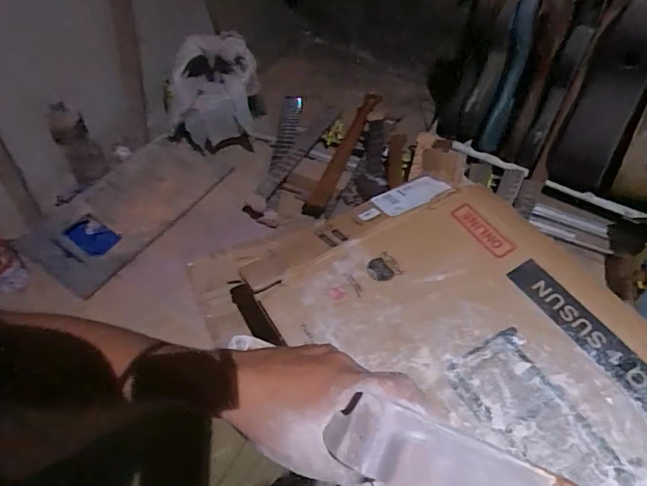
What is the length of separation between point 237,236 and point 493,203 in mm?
752

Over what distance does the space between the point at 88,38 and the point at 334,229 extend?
921mm

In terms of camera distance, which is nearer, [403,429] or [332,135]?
[403,429]

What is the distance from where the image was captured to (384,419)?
0.275 metres

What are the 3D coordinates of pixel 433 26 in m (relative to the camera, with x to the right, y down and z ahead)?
(0.393, -0.770, 1.612)

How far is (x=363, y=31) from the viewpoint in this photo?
5.599 ft

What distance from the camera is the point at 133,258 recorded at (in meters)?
1.294

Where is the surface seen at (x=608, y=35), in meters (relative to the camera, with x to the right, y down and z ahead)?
(0.775, -0.564, 1.229)

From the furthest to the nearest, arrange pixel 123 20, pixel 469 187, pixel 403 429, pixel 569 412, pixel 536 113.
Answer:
1. pixel 536 113
2. pixel 123 20
3. pixel 469 187
4. pixel 569 412
5. pixel 403 429

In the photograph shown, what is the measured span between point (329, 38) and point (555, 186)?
38.92 inches

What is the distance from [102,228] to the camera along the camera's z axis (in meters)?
1.309

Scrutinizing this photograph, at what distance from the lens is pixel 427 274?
82.3cm

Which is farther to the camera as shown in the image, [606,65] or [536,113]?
[536,113]

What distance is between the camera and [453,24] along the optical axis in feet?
5.165

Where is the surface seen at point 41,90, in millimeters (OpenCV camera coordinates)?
(-745, -402, 1194)

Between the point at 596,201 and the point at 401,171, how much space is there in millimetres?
601

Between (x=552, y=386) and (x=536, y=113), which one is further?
(x=536, y=113)

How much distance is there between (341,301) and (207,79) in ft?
3.194

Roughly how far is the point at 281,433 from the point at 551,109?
4.587 ft

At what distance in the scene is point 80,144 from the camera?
130.6 centimetres

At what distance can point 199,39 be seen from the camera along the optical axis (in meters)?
1.372

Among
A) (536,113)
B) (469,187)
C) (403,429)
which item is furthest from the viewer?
(536,113)

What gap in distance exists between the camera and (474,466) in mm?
295
